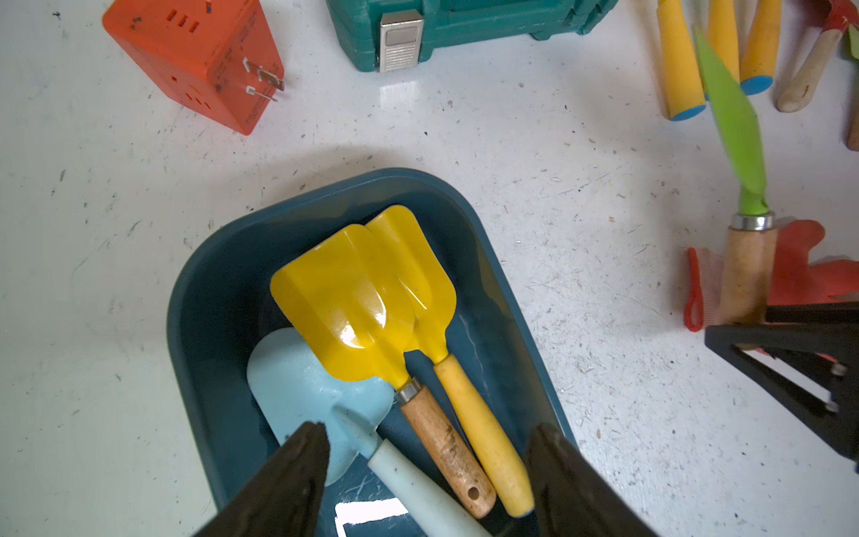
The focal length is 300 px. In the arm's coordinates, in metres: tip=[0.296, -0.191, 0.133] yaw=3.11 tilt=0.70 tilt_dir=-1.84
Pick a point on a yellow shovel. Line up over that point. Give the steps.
Yellow shovel: at (338, 291)
Spot straight below the gripper: (397, 384)
Error right in the picture ≈ -0.039 m
Error up in the picture ≈ 0.054 m
Picture right, in the arm's axes = (cos(yaw), sin(yaw)) = (cos(3.11), sin(3.11)) = (-1.000, 0.032)
Picture up, in the arm's axes = (-sin(yaw), cos(yaw)) = (-0.032, -1.000)
Move = error right × picture right + error up × picture up = -0.039 × (-1.000, 0.032) + 0.054 × (-0.032, -1.000) = (0.037, -0.055) m
Goal = tip + move = (0.296, -0.191) + (0.037, -0.055) = (0.333, -0.246) m
Length of the move = √(0.037² + (-0.055)²) = 0.066 m
Lined up already (within 0.02 m)? 0.066 ≥ 0.02, so no
